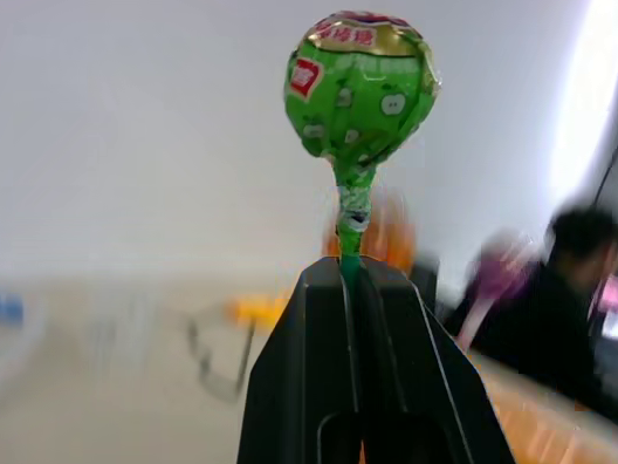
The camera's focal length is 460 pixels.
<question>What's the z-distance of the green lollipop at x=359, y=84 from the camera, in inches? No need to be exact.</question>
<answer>about 4in</answer>
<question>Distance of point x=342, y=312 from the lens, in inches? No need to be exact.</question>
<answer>about 3in</answer>
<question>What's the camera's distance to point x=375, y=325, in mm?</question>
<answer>about 69mm</answer>
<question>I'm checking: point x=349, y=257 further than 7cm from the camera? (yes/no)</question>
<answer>yes</answer>
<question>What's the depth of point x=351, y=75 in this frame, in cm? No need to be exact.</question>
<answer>about 9cm</answer>
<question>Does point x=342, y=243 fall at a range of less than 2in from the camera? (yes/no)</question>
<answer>no</answer>
